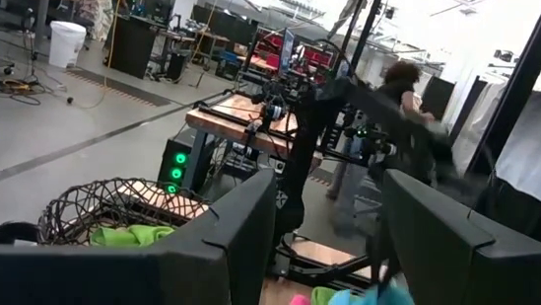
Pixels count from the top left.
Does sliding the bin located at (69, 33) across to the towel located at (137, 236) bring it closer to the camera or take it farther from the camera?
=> closer
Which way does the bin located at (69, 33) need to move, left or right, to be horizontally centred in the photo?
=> right
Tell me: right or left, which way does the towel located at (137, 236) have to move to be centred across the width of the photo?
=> right
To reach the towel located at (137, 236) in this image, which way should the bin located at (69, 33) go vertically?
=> down
